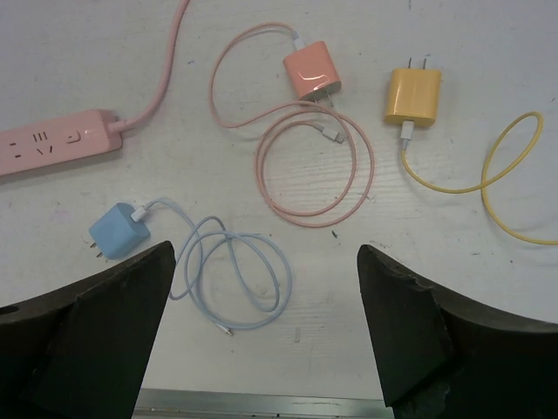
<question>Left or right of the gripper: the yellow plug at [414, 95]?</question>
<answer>right</answer>
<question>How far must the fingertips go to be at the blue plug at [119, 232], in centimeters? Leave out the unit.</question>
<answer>24.2</answer>
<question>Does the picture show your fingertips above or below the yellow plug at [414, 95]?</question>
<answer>below</answer>
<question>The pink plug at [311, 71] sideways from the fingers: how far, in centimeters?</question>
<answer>3.4 to the right</answer>
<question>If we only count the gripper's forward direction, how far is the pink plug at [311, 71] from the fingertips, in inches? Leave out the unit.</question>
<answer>8.3</answer>
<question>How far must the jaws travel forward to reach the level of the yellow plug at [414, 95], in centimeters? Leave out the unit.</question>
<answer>17.9</answer>
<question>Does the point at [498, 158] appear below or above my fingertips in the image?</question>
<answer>above</answer>
